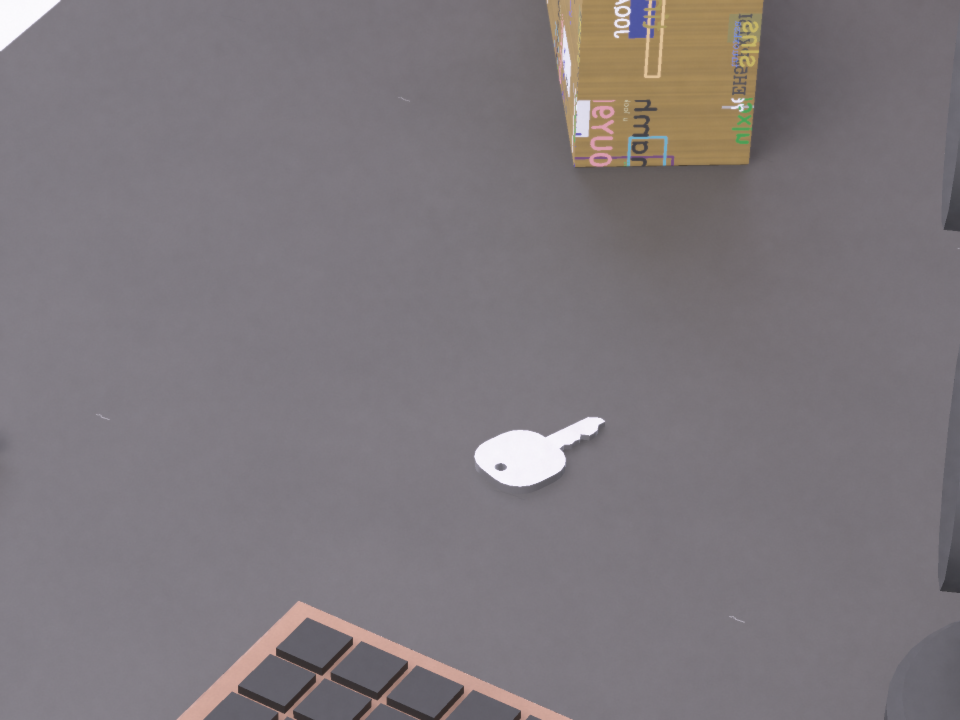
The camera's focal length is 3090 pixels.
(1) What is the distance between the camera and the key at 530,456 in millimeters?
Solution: 991 mm.
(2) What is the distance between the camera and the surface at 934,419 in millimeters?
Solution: 1017 mm.
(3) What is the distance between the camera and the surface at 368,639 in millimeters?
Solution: 902 mm.
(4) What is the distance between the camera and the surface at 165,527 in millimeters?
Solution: 963 mm.
